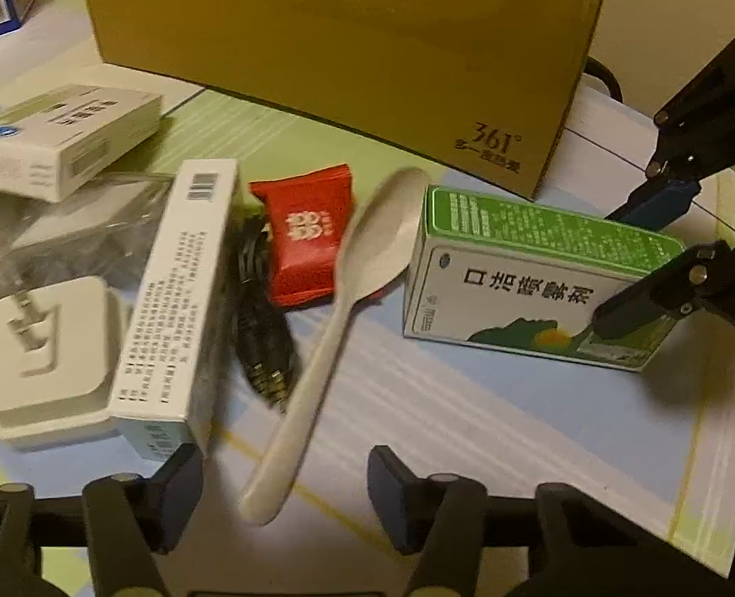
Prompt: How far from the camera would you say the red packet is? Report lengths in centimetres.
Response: 20.8 cm

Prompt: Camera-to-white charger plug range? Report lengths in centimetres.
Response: 15.2 cm

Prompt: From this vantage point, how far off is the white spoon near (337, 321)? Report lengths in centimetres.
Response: 20.0 cm

